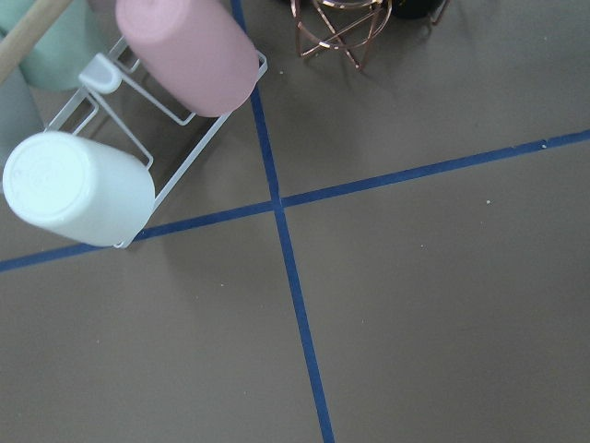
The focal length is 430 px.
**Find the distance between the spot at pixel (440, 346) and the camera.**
Roughly 0.401m.

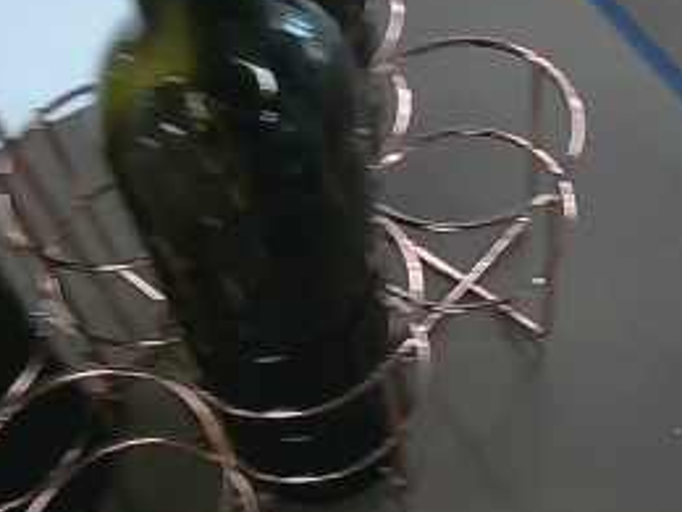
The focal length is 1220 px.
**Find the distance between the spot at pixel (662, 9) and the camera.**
Roughly 0.597m.

